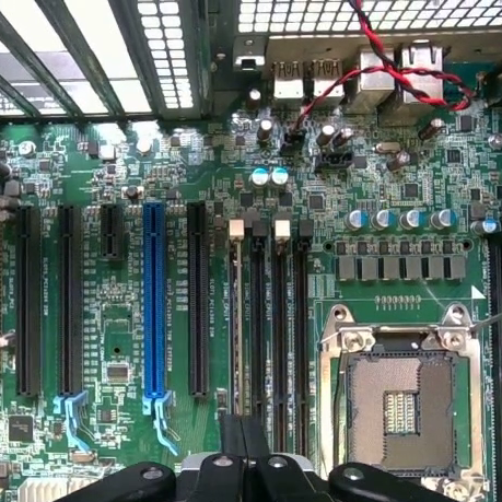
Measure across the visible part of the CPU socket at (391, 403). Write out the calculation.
True size: about 7.7 cm
Edge pixels: (319, 404), (481, 403)
Size in pixels = sqrt((481 - 319)^2 + (404 - 403)^2) = 162 px
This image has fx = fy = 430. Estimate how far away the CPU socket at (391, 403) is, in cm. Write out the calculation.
Distance from the camera = focal length * true size / size in pixels = 430 * 7.7 / 162 = 20.4 cm
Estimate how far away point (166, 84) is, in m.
0.175
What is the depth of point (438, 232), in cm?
20.6
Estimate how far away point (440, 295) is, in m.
0.205
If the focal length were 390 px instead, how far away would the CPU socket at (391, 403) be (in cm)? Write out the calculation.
Distance from the camera = focal length * true size / size in pixels = 390 * 7.7 / 162 = 18.5 cm
